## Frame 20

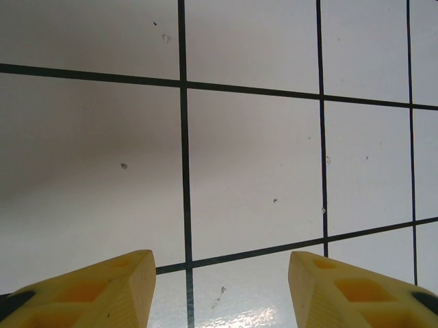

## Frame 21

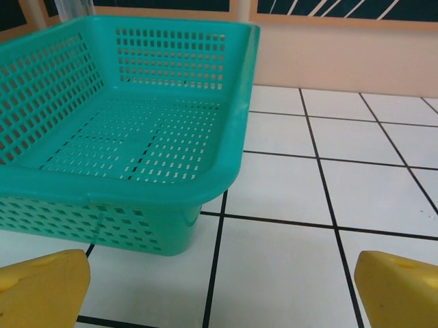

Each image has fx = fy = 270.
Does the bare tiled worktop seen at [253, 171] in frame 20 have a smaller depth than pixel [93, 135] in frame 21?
yes
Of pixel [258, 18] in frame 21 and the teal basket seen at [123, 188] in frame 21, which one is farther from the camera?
pixel [258, 18] in frame 21
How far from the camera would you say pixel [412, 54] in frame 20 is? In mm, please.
approx. 229 mm
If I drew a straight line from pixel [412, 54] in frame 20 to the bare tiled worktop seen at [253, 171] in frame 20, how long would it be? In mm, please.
approx. 187 mm
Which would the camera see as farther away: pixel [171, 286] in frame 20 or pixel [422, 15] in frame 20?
pixel [422, 15] in frame 20
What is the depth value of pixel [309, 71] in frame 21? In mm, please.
approx. 445 mm
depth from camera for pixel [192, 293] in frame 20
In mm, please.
approx. 150 mm
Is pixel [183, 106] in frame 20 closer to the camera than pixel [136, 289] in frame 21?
yes
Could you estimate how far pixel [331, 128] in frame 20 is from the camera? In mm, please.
approx. 192 mm
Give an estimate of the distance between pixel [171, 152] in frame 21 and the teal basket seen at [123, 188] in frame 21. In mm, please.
approx. 192 mm
